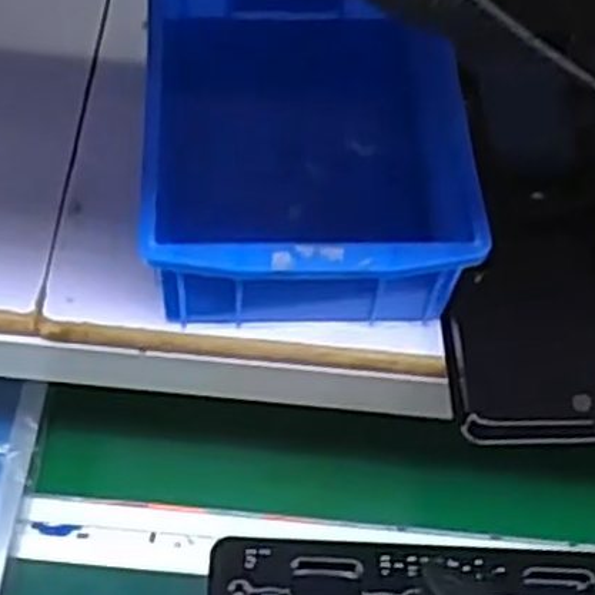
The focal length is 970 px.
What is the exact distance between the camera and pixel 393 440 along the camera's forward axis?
0.650 meters

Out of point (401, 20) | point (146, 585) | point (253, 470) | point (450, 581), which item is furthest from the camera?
point (253, 470)

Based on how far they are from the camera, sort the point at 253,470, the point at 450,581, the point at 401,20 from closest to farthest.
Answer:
the point at 450,581, the point at 401,20, the point at 253,470

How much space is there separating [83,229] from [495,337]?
18.8 cm

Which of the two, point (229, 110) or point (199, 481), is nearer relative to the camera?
point (229, 110)

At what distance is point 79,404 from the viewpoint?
623 millimetres

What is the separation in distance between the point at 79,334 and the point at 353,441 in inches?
11.22

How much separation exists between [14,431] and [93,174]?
0.730 feet

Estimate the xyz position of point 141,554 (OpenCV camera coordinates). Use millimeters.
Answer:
(-96, 158, 587)

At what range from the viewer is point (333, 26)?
49.5cm

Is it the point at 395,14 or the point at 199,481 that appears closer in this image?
the point at 395,14

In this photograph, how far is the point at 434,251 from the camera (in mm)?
369

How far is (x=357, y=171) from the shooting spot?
0.462 meters

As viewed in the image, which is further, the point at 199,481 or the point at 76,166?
the point at 199,481

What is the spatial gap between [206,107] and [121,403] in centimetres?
24.2

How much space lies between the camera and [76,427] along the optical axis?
619mm

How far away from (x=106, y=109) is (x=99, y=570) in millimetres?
280

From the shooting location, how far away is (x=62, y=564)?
0.573m

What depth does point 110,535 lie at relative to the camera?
1.944ft

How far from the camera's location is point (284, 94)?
480 millimetres

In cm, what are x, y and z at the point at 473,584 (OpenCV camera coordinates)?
(7.9, 12.9, 43.1)

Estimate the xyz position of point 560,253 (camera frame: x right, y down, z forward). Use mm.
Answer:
(119, -20, 445)

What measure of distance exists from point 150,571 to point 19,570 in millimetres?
78
